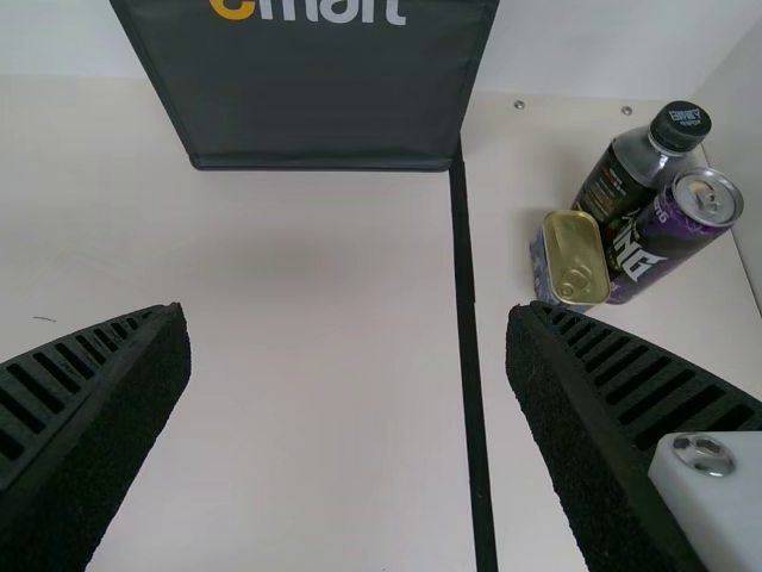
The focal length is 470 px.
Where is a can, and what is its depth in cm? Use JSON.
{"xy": [699, 207], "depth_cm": 34.9}
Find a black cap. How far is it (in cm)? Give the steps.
Pixel: (681, 125)
Edges: (661, 145), (699, 107)
Apparent size = √((699 − 661)² + (145 − 107)²) = 54 px
Physical size ≈ 4.1 cm
Distance = focal length × physical size / apparent size = 470 × 4.1 / 54 = 35.7 cm
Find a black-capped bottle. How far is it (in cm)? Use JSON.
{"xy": [644, 160], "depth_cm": 39.2}
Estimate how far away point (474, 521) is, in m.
0.39
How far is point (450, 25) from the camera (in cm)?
37.1
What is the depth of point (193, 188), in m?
0.51
